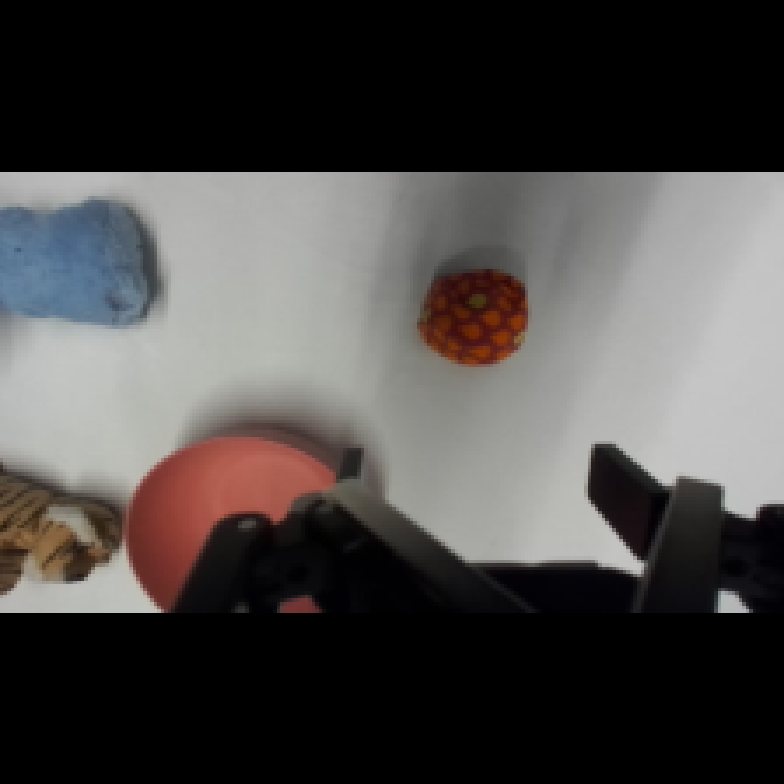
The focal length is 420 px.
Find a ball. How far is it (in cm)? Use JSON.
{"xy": [474, 316], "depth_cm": 25.3}
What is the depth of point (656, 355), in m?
0.313
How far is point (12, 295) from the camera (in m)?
0.257
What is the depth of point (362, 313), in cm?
30.6
